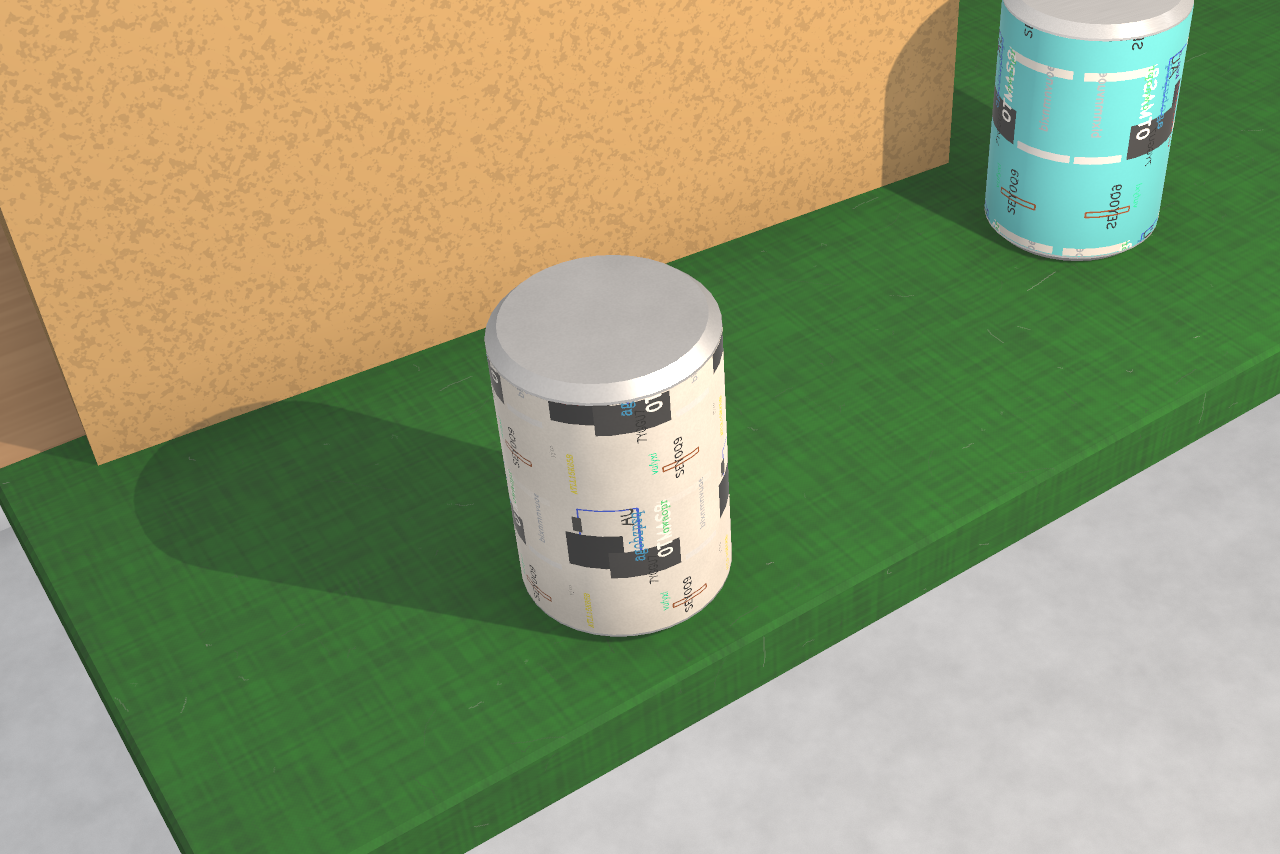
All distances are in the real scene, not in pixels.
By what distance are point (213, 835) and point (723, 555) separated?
0.186m

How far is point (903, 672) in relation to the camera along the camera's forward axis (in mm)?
1542

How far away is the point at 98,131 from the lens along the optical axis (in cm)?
56.3

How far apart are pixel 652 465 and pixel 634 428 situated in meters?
0.017

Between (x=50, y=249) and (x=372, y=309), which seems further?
(x=372, y=309)

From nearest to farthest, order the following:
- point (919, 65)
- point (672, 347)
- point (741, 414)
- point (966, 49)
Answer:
point (672, 347)
point (741, 414)
point (919, 65)
point (966, 49)

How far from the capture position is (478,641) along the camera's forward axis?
1.829 ft

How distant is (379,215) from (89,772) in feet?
3.439

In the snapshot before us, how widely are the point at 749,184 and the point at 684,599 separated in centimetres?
23.6

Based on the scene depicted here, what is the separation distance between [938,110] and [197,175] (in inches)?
13.19

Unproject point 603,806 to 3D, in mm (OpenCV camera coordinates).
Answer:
(-32, 334, 1449)

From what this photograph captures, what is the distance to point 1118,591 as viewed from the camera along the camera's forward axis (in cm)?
160.1

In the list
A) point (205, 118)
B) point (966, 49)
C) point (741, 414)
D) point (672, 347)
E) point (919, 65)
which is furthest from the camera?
point (966, 49)

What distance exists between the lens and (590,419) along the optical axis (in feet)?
1.599

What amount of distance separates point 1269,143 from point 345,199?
0.427 meters

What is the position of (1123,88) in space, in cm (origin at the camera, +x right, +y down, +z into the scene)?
(18.9, -13.2, 64.1)

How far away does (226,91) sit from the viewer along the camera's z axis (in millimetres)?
577

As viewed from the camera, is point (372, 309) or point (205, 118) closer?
point (205, 118)

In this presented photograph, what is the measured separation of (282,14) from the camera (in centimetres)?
57.0

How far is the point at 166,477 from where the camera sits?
632mm

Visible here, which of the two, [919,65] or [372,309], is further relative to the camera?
[919,65]

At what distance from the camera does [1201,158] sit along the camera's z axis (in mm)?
753

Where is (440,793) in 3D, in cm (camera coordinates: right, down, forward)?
(-6.2, 11.4, 51.1)
